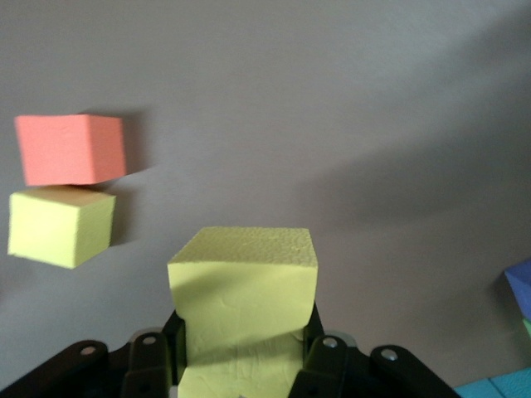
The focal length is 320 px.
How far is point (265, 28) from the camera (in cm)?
29.8
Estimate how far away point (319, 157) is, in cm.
32.0
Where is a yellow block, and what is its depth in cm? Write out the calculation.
Pixel: (242, 282)
Opposite edges: (177, 312), (310, 312)
Apparent size = 310 - 177 = 133 px
Real size ≈ 5.2 cm
Distance = focal length · real size / apparent size = 320 · 5.2 / 133 = 12.5 cm
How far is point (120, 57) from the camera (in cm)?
31.2
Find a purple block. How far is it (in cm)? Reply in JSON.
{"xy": [518, 274], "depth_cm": 31.9}
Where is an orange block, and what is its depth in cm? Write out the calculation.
Pixel: (75, 149)
Opposite edges: (69, 115), (71, 183)
Apparent size = √((71 - 69)² + (183 - 115)²) = 68 px
Real size ≈ 5.8 cm
Distance = focal length · real size / apparent size = 320 · 5.8 / 68 = 27.3 cm
